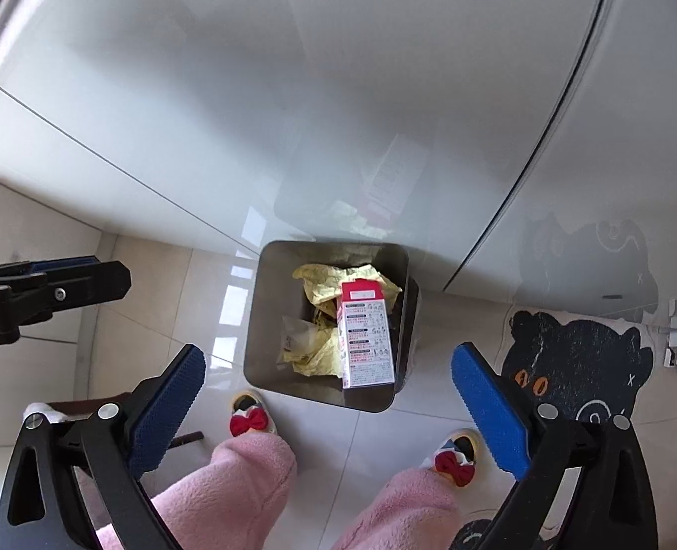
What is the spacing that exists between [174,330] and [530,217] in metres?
0.922

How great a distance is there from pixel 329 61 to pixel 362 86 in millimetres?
20

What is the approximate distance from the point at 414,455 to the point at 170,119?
76.2cm

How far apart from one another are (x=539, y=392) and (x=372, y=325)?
535mm

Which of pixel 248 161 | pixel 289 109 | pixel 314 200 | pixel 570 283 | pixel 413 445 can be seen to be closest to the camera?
pixel 289 109

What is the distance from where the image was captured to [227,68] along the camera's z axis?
0.115 m

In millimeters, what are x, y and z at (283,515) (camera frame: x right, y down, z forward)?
(-142, 667, 644)

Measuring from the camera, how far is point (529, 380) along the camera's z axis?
0.596 metres

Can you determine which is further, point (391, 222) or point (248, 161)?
point (391, 222)

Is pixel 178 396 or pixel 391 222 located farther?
pixel 391 222

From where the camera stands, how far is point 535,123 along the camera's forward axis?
110 millimetres

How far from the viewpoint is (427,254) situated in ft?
1.215

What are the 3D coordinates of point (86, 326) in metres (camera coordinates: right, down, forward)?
(-0.950, 0.208, 0.861)

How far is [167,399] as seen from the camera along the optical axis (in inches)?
3.05

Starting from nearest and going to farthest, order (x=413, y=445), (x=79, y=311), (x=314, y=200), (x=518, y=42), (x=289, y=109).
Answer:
1. (x=518, y=42)
2. (x=289, y=109)
3. (x=314, y=200)
4. (x=413, y=445)
5. (x=79, y=311)

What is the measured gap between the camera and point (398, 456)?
63.0 centimetres

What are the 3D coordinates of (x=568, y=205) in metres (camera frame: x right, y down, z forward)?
(0.164, -0.047, 0.169)

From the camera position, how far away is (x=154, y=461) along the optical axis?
0.063 metres

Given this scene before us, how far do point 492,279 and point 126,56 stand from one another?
48.8 cm

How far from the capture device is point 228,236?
520 mm

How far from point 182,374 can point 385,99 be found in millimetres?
142

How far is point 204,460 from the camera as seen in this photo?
0.723 meters

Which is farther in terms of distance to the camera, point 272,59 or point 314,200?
point 314,200
